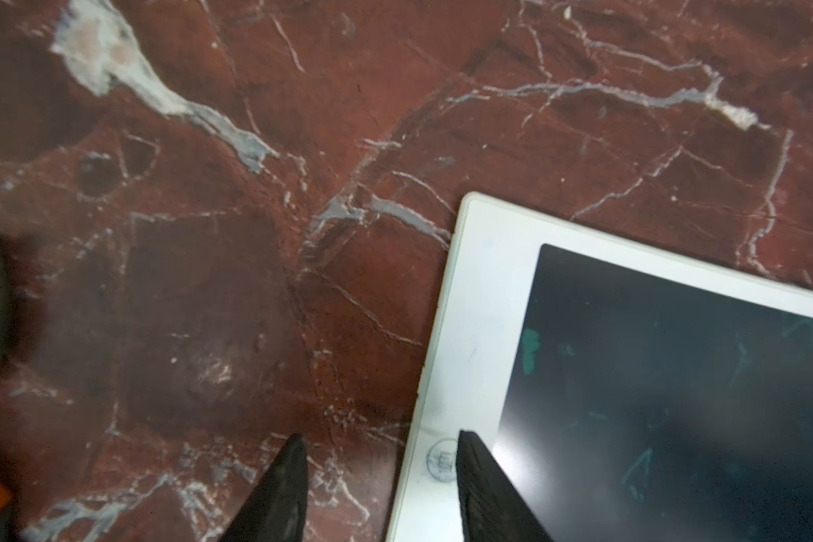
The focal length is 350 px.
Question: how far do I still have to push forward to be even with the white tablet at (664, 387)
A rough figure will do.
Answer: It's 2 cm.

Question: How far do the fingertips need to slide left or right to match up with the white tablet at (664, 387)? A rough figure will do.
Answer: Maybe 10 cm to the right.

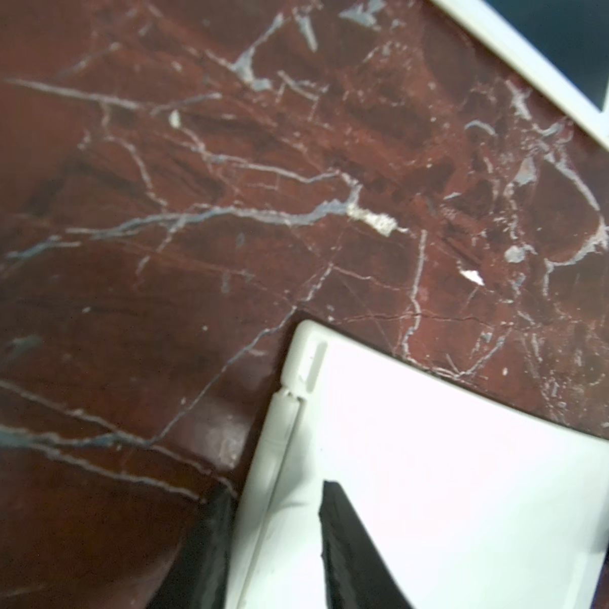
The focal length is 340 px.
Question: how far do I still have to push forward to be even with the white-framed tablet at (571, 45)
A rough figure will do.
Answer: It's 11 cm.

Question: How far do the fingertips need to slide left or right to match up with the white-framed tablet at (571, 45)? A rough figure will do.
Answer: Maybe 12 cm to the right.

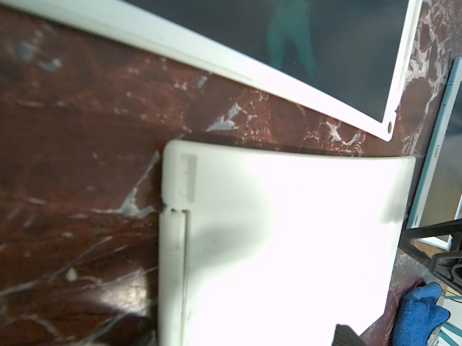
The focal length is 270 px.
Question: how far do I still have to push forward to be even with the blue cloth at (420, 314)
A rough figure will do.
Answer: It's 18 cm.

Question: How far do the fingertips need to slide left or right to match up with the white-framed tablet at (449, 159)? A rough figure will do.
Answer: Maybe 26 cm to the right.

